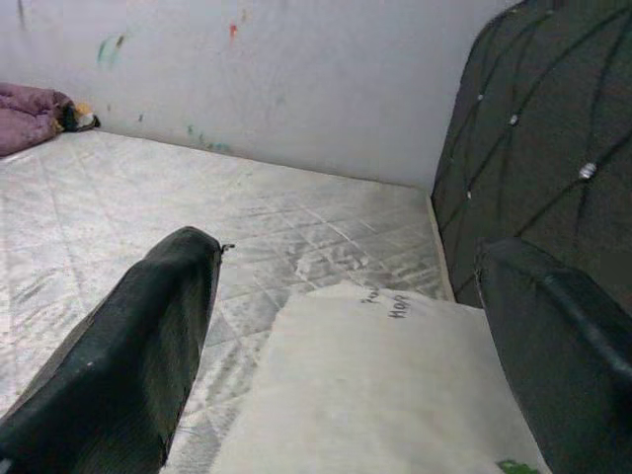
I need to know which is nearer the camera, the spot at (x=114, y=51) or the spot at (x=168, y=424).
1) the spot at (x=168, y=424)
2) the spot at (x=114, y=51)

1

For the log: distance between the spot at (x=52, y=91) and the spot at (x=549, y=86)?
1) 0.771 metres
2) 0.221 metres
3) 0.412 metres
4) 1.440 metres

4

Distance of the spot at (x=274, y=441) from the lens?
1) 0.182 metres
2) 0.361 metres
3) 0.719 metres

2

